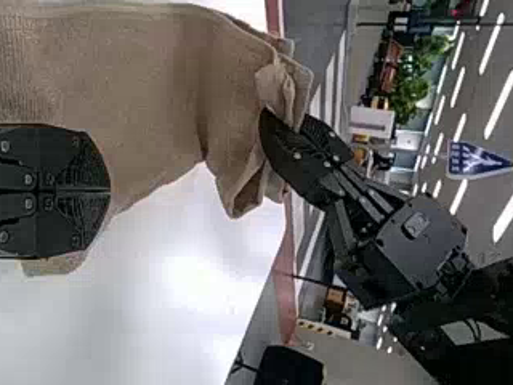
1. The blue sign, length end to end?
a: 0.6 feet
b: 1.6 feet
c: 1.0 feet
b
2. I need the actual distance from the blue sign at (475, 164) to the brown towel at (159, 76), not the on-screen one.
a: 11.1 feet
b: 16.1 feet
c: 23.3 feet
a
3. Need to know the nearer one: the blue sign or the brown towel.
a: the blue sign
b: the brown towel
b
